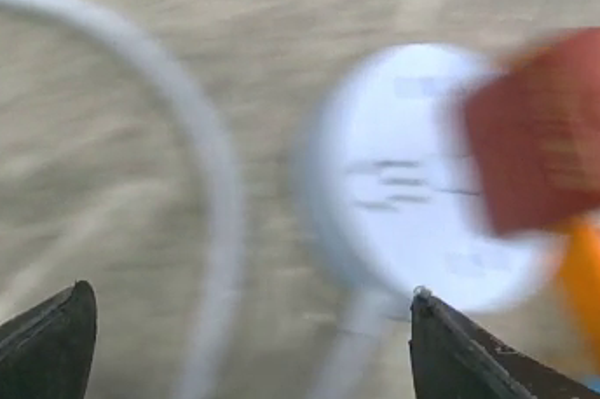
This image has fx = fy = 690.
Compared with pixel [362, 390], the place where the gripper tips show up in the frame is higher.
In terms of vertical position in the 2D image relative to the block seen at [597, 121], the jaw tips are further down.
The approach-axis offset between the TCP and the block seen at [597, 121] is 68 mm.
